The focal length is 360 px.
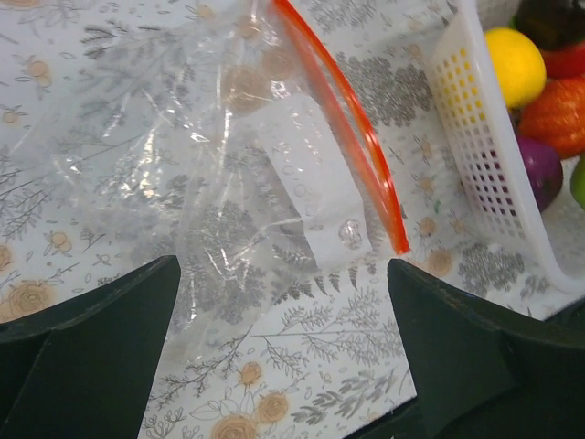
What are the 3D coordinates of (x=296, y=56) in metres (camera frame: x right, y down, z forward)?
(0.010, -0.151, 0.323)

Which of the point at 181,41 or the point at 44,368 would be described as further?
the point at 181,41

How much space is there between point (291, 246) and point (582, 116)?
0.942ft

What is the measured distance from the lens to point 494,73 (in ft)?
0.813

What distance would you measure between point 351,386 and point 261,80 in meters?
0.295

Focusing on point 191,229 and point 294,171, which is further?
point 191,229

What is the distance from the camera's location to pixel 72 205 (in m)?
0.279

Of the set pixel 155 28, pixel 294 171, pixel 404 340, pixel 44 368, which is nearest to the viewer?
pixel 44 368

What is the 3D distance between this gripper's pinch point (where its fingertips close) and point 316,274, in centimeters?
18.7

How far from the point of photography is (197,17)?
30.1 centimetres

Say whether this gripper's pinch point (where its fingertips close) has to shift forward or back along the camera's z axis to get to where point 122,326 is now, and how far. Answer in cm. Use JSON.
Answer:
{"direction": "back", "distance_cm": 4.9}

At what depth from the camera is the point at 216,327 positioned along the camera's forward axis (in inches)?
12.18

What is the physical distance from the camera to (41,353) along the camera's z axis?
0.068 meters

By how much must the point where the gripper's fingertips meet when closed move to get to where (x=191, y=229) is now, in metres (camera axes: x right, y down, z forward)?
(-0.078, -0.013, 0.153)

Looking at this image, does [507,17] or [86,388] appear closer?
[86,388]

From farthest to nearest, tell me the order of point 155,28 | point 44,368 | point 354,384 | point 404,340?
1. point 354,384
2. point 155,28
3. point 404,340
4. point 44,368

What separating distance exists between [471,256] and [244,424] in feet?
0.914

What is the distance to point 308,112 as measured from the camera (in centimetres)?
26.4

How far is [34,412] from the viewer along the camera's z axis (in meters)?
0.067

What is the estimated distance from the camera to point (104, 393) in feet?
0.300

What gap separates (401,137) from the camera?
1.151ft

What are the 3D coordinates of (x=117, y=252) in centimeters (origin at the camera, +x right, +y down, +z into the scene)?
(-13.6, 2.4, 28.8)

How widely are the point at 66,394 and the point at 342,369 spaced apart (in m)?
0.301

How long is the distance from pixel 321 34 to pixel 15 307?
343 mm

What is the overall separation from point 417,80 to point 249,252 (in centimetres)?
23.7

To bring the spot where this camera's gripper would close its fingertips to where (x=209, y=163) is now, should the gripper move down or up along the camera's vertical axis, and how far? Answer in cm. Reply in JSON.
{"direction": "up", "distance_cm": 6.9}

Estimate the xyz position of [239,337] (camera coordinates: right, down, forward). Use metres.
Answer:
(-0.040, 0.100, 0.315)
